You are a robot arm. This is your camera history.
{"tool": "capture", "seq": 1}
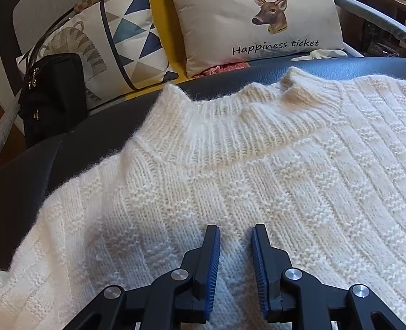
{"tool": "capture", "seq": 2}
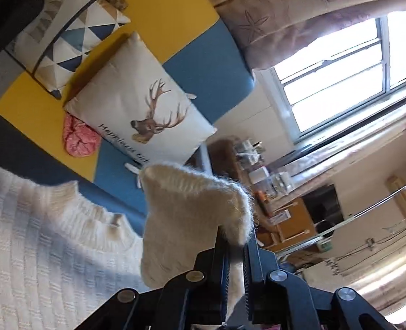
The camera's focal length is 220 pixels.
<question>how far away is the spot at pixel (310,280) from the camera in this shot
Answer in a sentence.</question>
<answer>The spot at pixel (310,280) sits 231.7cm from the camera.</answer>
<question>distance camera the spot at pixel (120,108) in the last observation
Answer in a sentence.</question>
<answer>The camera is separated from the spot at pixel (120,108) in the last observation by 66.4cm.</answer>
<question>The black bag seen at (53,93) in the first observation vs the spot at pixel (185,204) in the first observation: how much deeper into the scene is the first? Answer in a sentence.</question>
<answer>The depth offset of the black bag seen at (53,93) in the first observation relative to the spot at pixel (185,204) in the first observation is 32.5cm.</answer>
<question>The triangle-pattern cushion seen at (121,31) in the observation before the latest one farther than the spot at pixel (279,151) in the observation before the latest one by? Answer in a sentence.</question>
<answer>Relative to the camera, the triangle-pattern cushion seen at (121,31) in the observation before the latest one is deeper than the spot at pixel (279,151) in the observation before the latest one by 34.3cm.</answer>
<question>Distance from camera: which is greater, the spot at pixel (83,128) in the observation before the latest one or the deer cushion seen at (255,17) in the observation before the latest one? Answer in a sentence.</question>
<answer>Between the spot at pixel (83,128) in the observation before the latest one and the deer cushion seen at (255,17) in the observation before the latest one, the object deeper in the scene is the deer cushion seen at (255,17) in the observation before the latest one.</answer>
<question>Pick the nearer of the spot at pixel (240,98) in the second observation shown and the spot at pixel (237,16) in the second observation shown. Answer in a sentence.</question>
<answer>From the camera's viewpoint, the closer of the spot at pixel (240,98) in the second observation shown and the spot at pixel (237,16) in the second observation shown is the spot at pixel (237,16) in the second observation shown.</answer>
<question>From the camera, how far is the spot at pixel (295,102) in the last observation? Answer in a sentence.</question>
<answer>Along the camera's viewing axis, the spot at pixel (295,102) in the last observation is 143.3cm out.</answer>
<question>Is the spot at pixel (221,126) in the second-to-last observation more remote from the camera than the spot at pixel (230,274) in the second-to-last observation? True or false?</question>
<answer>true</answer>
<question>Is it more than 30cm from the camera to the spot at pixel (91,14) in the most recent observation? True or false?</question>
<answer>true</answer>
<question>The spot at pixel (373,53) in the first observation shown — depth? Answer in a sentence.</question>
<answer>The estimated depth of the spot at pixel (373,53) in the first observation shown from the camera is 80.0cm.</answer>
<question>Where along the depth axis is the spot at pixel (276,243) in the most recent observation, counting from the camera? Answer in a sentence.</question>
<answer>The range from the camera to the spot at pixel (276,243) in the most recent observation is 205.0cm.</answer>
